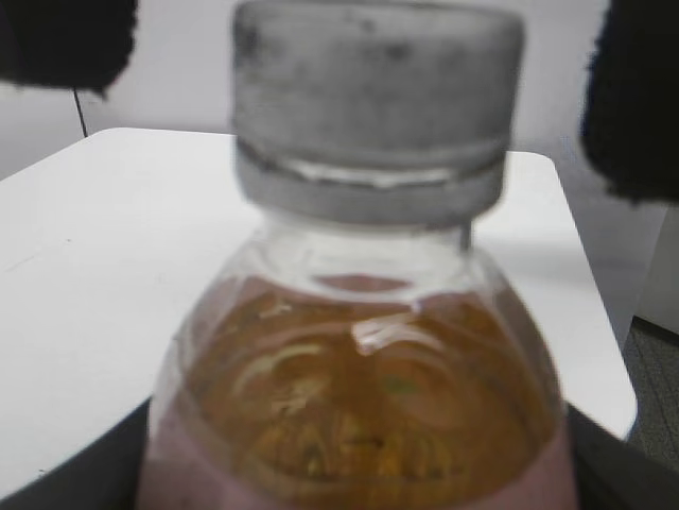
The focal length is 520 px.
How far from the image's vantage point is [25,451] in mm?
251

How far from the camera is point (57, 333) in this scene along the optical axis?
325 millimetres

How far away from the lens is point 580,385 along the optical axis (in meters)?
0.283

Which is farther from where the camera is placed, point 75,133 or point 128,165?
point 75,133

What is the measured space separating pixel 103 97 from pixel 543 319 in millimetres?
582

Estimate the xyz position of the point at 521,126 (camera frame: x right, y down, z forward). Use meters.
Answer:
(0.199, -0.121, 0.575)

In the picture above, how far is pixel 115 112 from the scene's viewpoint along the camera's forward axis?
2.179 ft

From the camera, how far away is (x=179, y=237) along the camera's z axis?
425mm

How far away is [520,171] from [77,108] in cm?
54.3

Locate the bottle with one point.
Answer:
(361, 404)

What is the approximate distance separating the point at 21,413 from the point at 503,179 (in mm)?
441

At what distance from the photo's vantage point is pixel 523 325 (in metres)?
0.329

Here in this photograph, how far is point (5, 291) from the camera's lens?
362 millimetres

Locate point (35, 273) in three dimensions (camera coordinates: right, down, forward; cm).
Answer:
(-22.0, 2.6, 38.1)

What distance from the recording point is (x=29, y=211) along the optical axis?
1.520ft

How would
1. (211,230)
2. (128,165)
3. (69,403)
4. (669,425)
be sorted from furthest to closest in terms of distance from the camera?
(669,425) > (128,165) > (211,230) > (69,403)

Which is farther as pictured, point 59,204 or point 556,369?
point 59,204

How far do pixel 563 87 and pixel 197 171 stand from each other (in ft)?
1.272
